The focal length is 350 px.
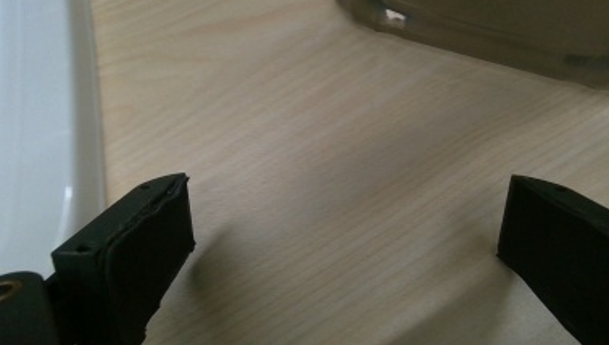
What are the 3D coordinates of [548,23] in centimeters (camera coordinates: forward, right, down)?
(13.4, 9.7, -5.9)

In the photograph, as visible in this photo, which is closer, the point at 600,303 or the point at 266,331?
the point at 600,303

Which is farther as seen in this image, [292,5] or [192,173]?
[292,5]

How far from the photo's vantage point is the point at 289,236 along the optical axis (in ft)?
0.355

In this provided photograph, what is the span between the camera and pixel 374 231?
0.107 meters

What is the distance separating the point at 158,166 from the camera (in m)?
0.120

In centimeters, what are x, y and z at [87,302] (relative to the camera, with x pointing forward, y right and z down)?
(6.1, -3.8, 2.3)

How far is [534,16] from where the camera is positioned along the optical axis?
0.447 feet

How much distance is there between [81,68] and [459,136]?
0.471ft

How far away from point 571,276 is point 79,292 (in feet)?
0.305

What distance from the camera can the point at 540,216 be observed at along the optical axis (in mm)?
75

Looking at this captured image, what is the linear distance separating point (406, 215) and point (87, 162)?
0.108 m

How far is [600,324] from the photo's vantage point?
6.3 centimetres

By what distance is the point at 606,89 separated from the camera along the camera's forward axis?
12.1 centimetres

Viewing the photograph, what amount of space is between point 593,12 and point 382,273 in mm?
136

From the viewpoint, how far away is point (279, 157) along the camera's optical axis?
11.9cm

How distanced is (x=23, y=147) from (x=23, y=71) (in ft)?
0.114

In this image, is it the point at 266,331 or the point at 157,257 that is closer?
the point at 157,257

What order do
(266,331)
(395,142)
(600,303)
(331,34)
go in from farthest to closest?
(331,34)
(395,142)
(266,331)
(600,303)

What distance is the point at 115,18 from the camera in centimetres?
15.0

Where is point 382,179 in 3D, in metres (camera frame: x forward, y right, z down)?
(0.113, 0.026, 0.002)

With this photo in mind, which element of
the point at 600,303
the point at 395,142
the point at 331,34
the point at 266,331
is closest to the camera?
the point at 600,303

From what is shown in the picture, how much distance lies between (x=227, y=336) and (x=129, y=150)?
71 mm
